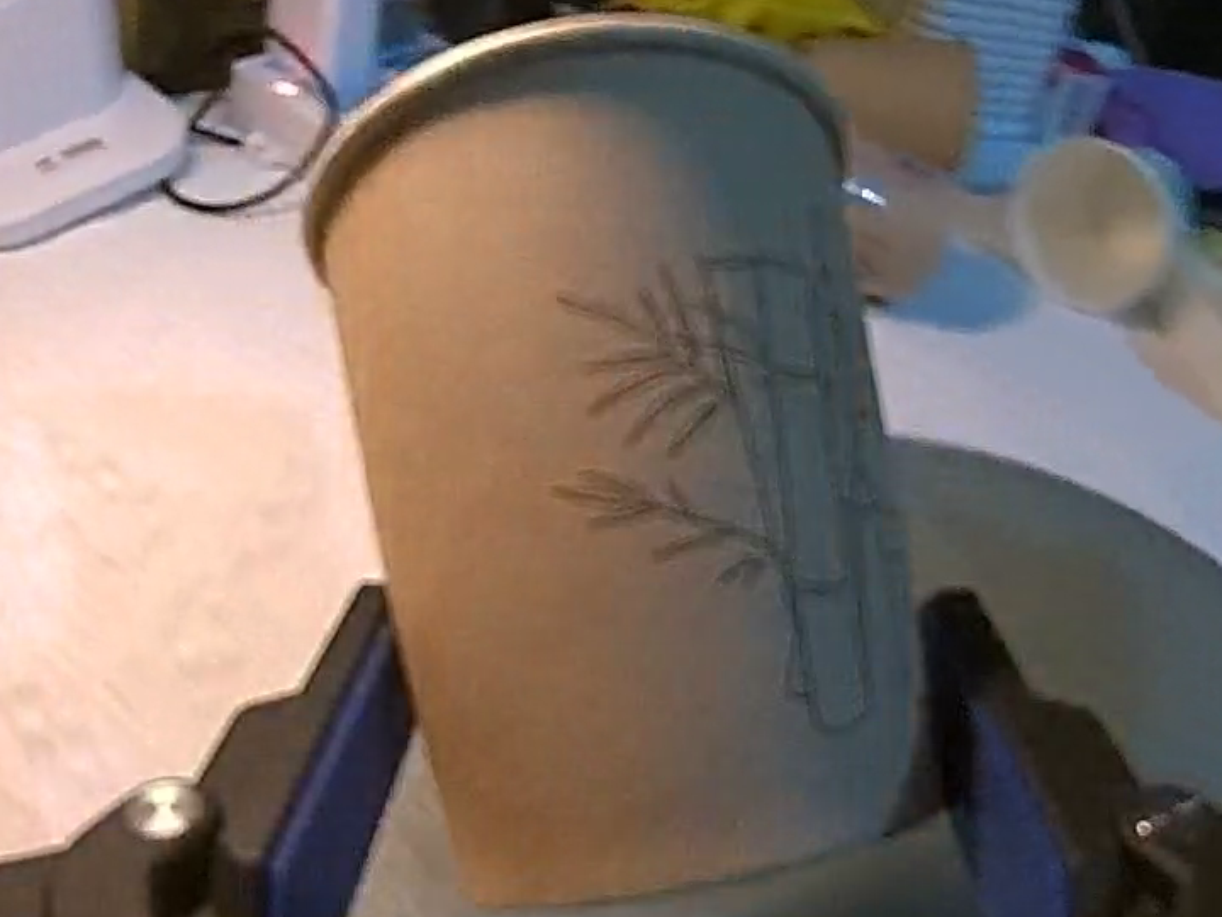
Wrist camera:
If you measured from the camera, would the brown paper cup at (584, 262) or the desk lamp be closer? Tell me briefly. Answer: The brown paper cup is closer.
Planning a pinch grasp on the brown paper cup at (584, 262): how wide is it, in cm? Tell me briefly. Answer: Somewhere near 5.2 centimetres.
